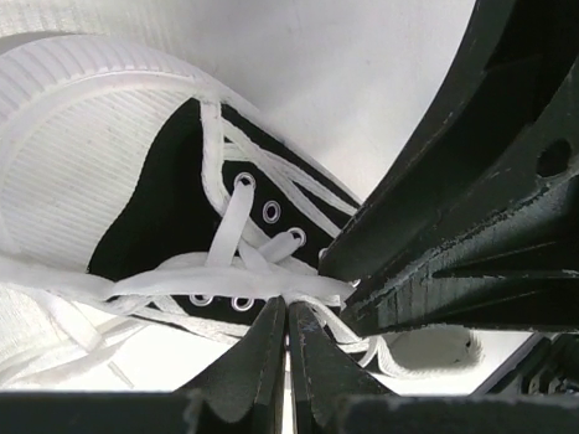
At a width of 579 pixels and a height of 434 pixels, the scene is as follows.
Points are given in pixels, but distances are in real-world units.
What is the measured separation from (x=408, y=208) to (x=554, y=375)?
0.515 metres

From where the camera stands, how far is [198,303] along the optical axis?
0.552 ft

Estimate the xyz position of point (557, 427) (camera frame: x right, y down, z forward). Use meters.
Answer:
(0.018, 0.014, 0.031)

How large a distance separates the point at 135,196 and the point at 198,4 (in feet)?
0.283

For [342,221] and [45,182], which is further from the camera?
[342,221]

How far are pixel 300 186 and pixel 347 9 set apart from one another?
10.4 centimetres

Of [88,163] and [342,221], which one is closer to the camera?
[88,163]

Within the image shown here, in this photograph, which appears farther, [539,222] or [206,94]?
[206,94]

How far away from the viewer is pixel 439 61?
296 millimetres

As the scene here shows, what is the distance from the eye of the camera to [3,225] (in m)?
0.136

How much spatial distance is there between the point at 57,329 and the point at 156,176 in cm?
8.1

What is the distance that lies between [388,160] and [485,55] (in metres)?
0.148

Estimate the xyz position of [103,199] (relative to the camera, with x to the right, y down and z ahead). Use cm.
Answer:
(-5.8, -0.5, 15.1)

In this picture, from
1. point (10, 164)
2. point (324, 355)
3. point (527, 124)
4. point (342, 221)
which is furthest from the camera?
point (342, 221)

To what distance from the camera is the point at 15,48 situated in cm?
14.8

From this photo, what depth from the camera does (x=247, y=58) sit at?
0.705ft

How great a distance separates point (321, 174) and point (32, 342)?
133 millimetres

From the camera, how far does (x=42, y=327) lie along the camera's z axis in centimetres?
18.7

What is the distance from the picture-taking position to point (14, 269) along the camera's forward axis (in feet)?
0.457

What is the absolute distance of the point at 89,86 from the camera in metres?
0.143

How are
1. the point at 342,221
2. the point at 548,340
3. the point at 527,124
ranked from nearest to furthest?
the point at 527,124
the point at 342,221
the point at 548,340

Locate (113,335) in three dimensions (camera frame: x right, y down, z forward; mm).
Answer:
(-75, 51, 204)

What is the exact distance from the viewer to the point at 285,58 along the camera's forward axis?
0.227 m
